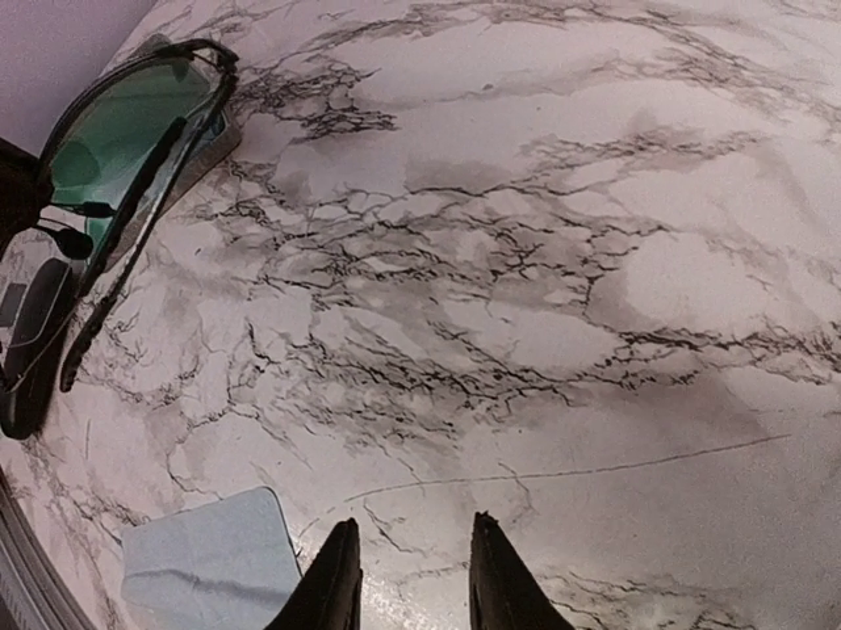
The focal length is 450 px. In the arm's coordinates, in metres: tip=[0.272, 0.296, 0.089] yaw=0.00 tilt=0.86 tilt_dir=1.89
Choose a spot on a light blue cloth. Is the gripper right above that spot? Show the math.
Light blue cloth: at (212, 567)
Where the gripper would land: (483, 508)
Gap right in the image ≈ -0.139 m
Gap up in the image ≈ -0.040 m
Image right, in the arm's axes = (cos(yaw), sin(yaw)) = (cos(0.00), sin(0.00)) = (1.000, 0.000)
Image up, in the arm's axes = (-sin(yaw), cos(yaw)) = (0.000, 1.000)
Move = gap right × image right + gap up × image up = -0.139 × (1.000, 0.000) + (-0.040) × (0.000, 1.000) = (-0.139, -0.040) m
Goal = tip + move = (0.272, 0.296) + (-0.139, -0.040) = (0.133, 0.256) m
Distance to move = √((-0.139)² + (-0.040)²) = 0.145 m
Lined up (within 0.02 m)? 0.145 ≥ 0.02, so no
